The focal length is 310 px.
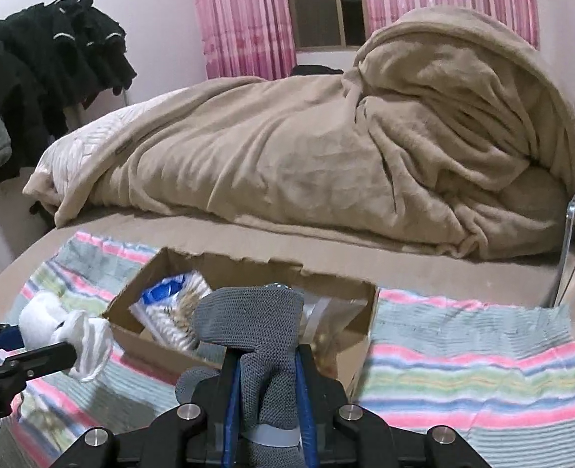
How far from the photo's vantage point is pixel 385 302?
336 millimetres

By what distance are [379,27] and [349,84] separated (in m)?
2.174

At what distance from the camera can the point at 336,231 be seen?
50.3 cm

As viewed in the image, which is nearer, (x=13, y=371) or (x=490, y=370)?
(x=13, y=371)

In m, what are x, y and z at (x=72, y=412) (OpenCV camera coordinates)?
(-0.222, 0.177, 0.218)

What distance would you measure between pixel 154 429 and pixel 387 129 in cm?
48.9

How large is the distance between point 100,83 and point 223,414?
1.922 m

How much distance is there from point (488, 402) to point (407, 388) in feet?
0.285

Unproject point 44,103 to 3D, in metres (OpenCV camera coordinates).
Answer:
(-1.139, -0.685, 1.037)

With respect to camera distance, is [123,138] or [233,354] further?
[123,138]

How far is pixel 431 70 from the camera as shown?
37.8 cm

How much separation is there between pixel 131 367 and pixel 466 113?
55.9cm

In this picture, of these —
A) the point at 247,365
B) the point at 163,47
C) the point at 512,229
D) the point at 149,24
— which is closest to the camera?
the point at 247,365

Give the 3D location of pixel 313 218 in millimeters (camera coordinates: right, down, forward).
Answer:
(44, -27, 507)

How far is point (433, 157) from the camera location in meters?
0.411

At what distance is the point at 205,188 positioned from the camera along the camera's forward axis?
1.806 ft

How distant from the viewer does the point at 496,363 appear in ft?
0.810

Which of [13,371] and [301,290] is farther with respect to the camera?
[301,290]

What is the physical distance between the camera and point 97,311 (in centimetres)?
35.1

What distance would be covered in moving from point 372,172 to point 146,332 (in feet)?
1.267

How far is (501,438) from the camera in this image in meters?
0.178

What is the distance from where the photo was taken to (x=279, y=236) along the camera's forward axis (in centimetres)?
52.1

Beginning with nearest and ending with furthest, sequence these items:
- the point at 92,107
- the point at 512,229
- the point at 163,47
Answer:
1. the point at 512,229
2. the point at 92,107
3. the point at 163,47
